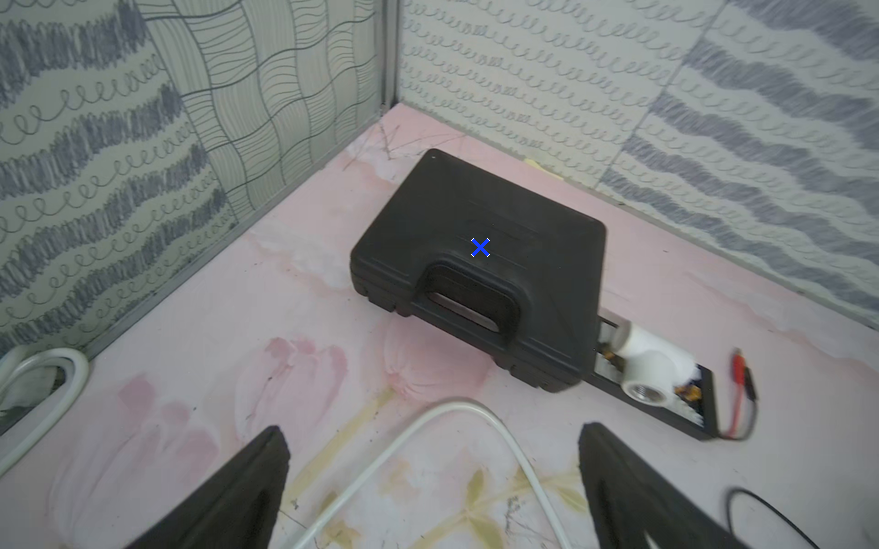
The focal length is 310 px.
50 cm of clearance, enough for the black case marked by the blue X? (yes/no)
Yes
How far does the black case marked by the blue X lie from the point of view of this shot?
29.8 cm
